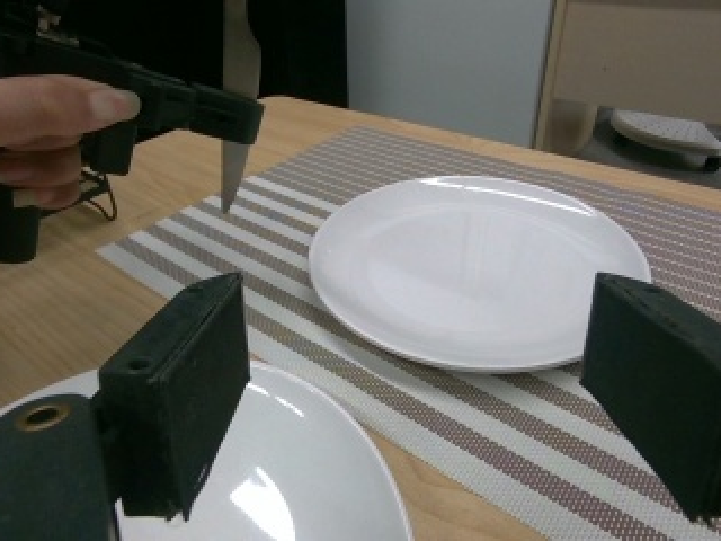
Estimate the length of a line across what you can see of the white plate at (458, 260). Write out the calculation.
True span ≈ 19.4 cm
Opposite edges: (312, 273), (650, 273)
Apparent span = 650 - 312 = 338 px
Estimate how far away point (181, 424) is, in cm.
6.8
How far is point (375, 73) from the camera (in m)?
1.708
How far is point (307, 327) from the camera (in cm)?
27.8
